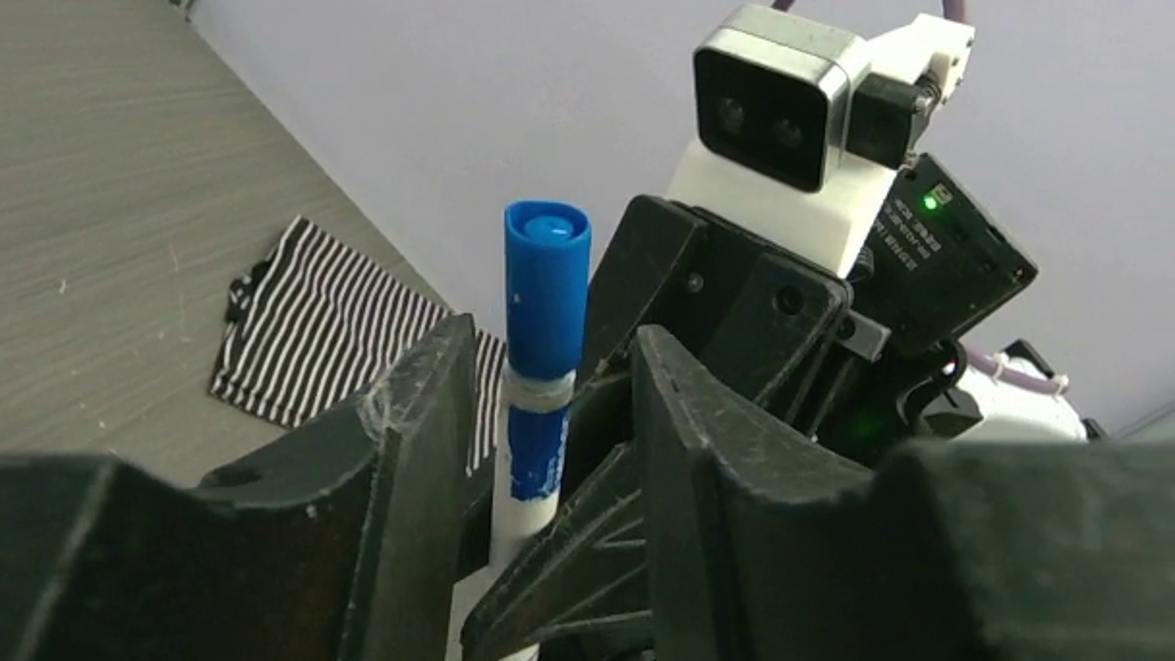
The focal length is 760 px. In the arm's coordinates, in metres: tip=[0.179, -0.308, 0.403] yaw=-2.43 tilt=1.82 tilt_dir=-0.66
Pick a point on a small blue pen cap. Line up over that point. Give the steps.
Small blue pen cap: at (545, 230)
Where the gripper would land: (546, 330)
Gap right in the picture ≈ -0.016 m
Gap up in the picture ≈ -0.005 m (as if seen from straight overhead; perspective puts the point's pixel above the landing spot)
Picture right, in the arm's axes = (cos(yaw), sin(yaw)) = (cos(-2.43), sin(-2.43)) = (-0.757, -0.653)
Picture up, in the arm's axes = (-sin(yaw), cos(yaw)) = (0.653, -0.757)
Move = gap right · picture right + gap up · picture up = -0.016 · (-0.757, -0.653) + (-0.005) · (0.653, -0.757) = (0.009, 0.014) m
Goal = tip + move = (0.179, -0.308) + (0.009, 0.014) = (0.188, -0.294) m
Length of the move = √(0.009² + 0.014²) = 0.017 m
Already lined up (within 0.02 m)? 0.017 < 0.02, so yes
